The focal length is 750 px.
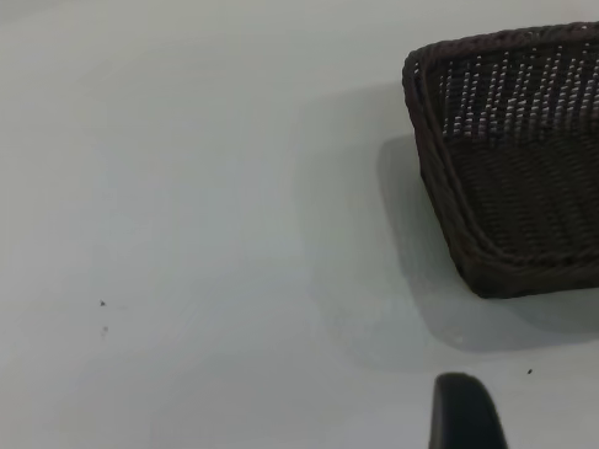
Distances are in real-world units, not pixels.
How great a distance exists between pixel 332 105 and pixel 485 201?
160mm

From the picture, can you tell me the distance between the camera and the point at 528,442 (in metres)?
0.468

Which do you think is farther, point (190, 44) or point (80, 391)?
point (190, 44)

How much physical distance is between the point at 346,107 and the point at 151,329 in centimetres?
25.3

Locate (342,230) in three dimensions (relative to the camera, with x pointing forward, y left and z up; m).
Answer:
(0.565, -0.032, -0.005)

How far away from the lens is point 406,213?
0.574 meters

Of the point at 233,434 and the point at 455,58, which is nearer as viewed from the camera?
the point at 233,434

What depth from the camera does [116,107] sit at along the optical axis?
63.9 centimetres

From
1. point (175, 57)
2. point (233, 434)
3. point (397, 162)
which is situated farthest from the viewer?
point (175, 57)

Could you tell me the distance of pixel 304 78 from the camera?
660 millimetres

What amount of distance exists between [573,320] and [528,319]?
31mm

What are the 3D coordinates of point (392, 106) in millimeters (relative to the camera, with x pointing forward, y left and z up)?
(640, -79, 100)

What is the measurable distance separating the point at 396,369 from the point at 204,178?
0.215 meters

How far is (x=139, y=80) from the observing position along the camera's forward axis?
658 mm

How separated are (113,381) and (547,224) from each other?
12.77 inches

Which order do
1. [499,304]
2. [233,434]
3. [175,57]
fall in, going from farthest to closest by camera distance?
[175,57] > [499,304] > [233,434]

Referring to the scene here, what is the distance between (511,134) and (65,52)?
38.9 centimetres

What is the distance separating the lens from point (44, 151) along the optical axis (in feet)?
2.001

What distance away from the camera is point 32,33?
2.266ft

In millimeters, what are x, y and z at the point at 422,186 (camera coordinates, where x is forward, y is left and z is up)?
(591, -96, 30)

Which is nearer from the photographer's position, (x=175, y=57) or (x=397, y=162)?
(x=397, y=162)

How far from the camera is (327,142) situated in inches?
24.29

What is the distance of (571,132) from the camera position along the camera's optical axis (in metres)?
0.601
